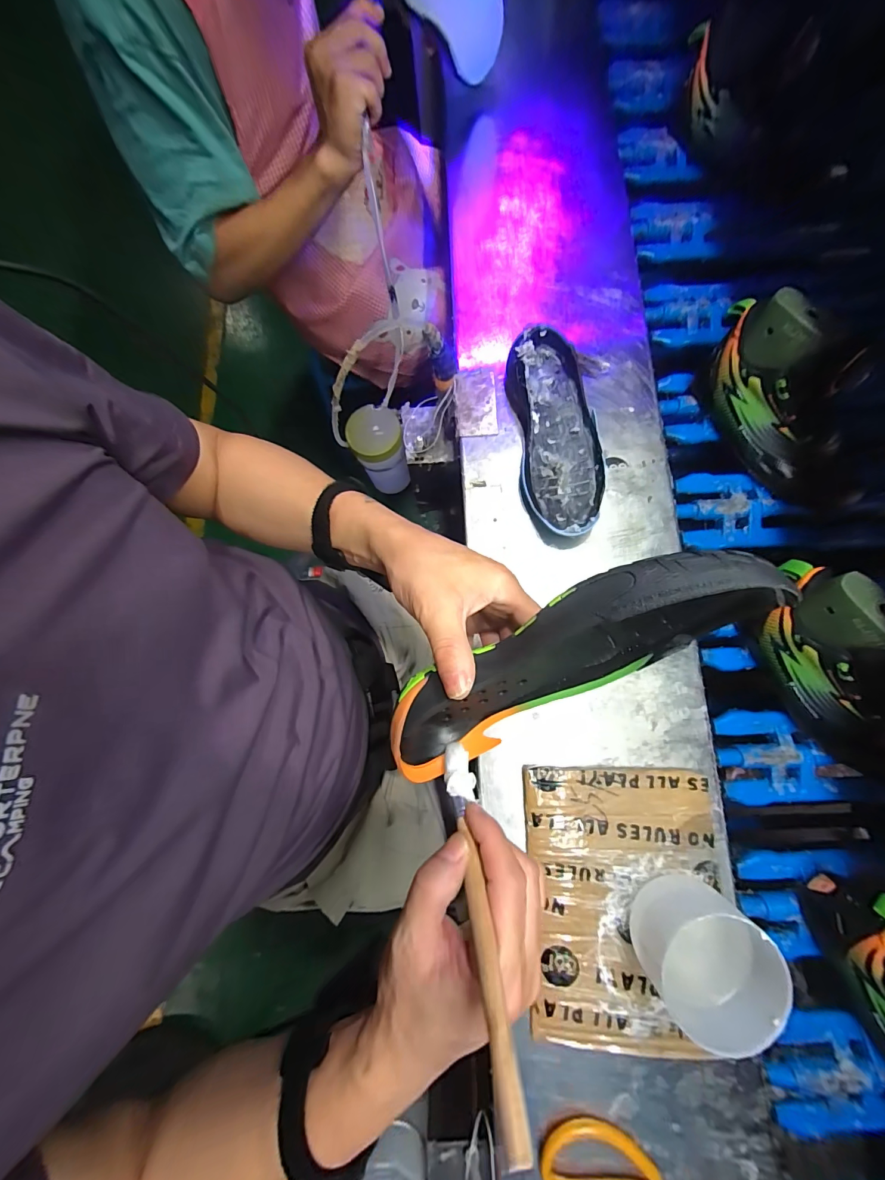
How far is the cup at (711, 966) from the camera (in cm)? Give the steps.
Edge pixels: (643, 885), (774, 1043)
Real size ≈ 17.2 cm
Size in pixels = √((774 − 643)² + (1043 − 885)²) = 205 px
Focal length ≈ 400 px
Distance from the camera = focal length × real size / size in pixels = 400 × 17.2 / 205 = 33.6 cm
